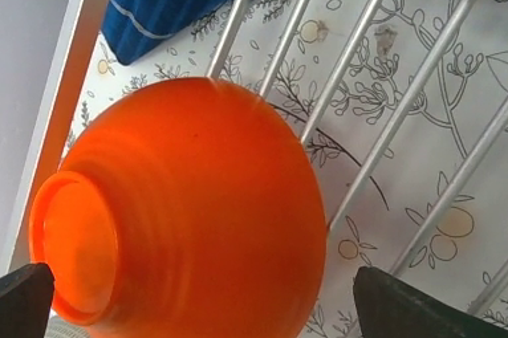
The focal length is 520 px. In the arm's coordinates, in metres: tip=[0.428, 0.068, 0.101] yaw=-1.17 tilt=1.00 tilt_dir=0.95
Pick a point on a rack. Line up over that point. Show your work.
Rack: pixel (45, 151)
Where the gripper would land: (202, 278)
Offset right in the picture: about -0.061 m
Offset up in the picture: about 0.037 m
Picture right, in the arm's axes = (cos(yaw), sin(yaw)) = (cos(-1.17), sin(-1.17)) = (0.390, -0.921)
Picture up, in the arm's axes = (-sin(yaw), cos(yaw)) = (0.921, 0.390)
Move = offset right * picture right + offset up * picture up = -0.061 * (0.390, -0.921) + 0.037 * (0.921, 0.390) = (0.010, 0.071) m
Goal = tip + move = (0.428, 0.068) + (0.010, 0.071) = (0.438, 0.139) m
Length of the move = sqrt(0.010^2 + 0.071^2) = 0.072 m
Lined up already (within 0.02 m)? 0.072 >= 0.02, so no
